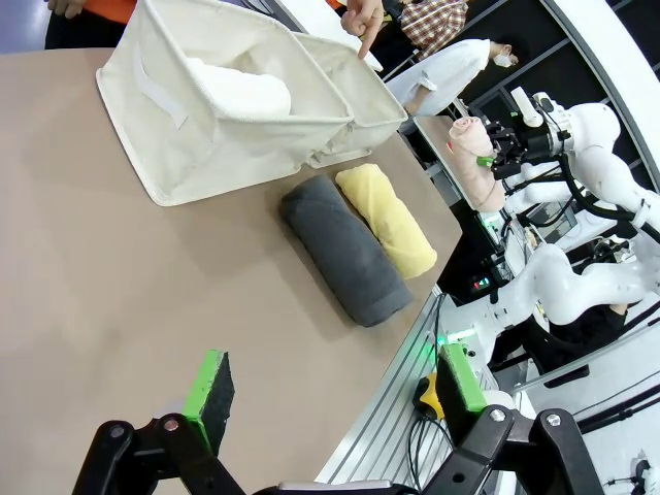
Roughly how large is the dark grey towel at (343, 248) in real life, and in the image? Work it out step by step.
Real size ≈ 20.5 cm
Edge pixels: (300, 184), (389, 317)
Size in pixels = √((389 − 300)² + (317 − 184)²) = 160 px
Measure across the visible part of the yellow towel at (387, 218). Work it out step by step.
Real size ≈ 21.4 cm
Edge pixels: (353, 169), (425, 271)
Size in pixels = √((425 − 353)² + (271 − 169)²) = 125 px
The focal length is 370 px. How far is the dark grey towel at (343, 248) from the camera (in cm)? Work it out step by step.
Distance = focal length × real size / size in pixels = 370 × 20.5 / 160 = 47.4 cm
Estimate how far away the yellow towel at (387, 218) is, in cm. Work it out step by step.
Distance = focal length × real size / size in pixels = 370 × 21.4 / 125 = 63.3 cm
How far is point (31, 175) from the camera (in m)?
0.27
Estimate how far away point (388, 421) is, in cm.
68.7
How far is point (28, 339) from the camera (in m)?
0.21
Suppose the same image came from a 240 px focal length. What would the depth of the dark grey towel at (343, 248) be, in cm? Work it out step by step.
Distance = focal length × real size / size in pixels = 240 × 20.5 / 160 = 30.8 cm
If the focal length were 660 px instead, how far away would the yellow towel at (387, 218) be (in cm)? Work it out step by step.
Distance = focal length × real size / size in pixels = 660 × 21.4 / 125 = 113.0 cm
